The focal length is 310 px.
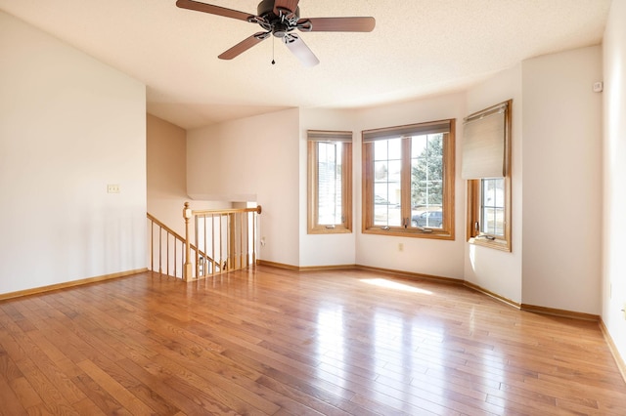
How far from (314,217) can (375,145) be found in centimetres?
145

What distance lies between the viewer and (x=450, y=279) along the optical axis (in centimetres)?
416

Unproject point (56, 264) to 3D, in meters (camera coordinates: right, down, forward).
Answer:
(-3.15, 0.69, 3.78)

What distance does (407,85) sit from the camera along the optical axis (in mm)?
3816

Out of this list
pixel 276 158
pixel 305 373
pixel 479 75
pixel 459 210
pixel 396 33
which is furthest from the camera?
pixel 276 158

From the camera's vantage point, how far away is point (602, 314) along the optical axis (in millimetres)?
2775

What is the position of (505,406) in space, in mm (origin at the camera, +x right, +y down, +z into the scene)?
(1044, 1082, 1673)

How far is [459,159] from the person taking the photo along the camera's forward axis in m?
4.05

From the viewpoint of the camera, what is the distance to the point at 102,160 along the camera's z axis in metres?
4.19

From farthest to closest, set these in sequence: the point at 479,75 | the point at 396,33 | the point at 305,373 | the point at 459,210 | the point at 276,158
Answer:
1. the point at 276,158
2. the point at 459,210
3. the point at 479,75
4. the point at 396,33
5. the point at 305,373

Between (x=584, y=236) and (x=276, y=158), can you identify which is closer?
(x=584, y=236)

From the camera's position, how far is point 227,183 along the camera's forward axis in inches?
233

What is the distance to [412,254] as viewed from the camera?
14.5 feet

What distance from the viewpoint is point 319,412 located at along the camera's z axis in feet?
5.33

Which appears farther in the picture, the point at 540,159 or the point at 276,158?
the point at 276,158

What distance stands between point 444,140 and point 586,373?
294 cm

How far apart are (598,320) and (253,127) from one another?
5.14 meters

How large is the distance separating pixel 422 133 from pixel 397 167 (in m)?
0.58

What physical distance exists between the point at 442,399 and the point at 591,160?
260 cm

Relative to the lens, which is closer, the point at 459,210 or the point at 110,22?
the point at 110,22

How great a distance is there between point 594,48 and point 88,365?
4845 millimetres

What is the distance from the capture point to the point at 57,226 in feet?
12.4

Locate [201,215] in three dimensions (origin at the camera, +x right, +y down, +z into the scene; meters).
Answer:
(-1.57, 0.10, 4.32)
